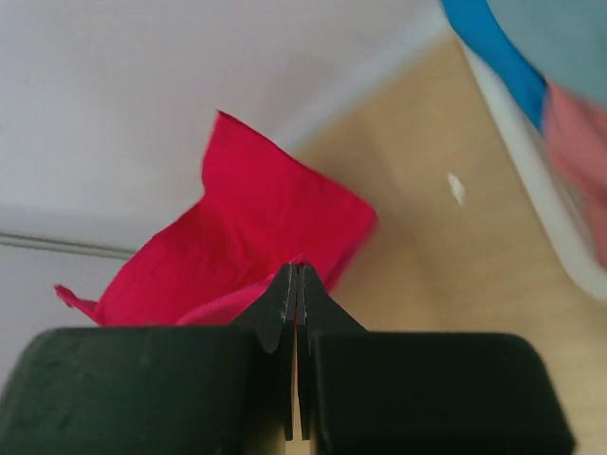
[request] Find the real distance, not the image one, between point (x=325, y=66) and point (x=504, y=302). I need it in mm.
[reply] Straight line: 382 millimeters.
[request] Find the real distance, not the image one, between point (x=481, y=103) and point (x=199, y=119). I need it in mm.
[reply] Straight line: 412 millimeters.
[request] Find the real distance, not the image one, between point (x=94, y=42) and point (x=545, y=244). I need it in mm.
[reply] Straight line: 520 millimeters.
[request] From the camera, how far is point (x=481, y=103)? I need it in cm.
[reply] 36.0 centimeters or so.
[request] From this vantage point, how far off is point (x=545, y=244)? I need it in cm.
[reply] Estimated at 30.3 centimeters.
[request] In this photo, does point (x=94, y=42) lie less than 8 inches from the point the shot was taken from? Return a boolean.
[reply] false
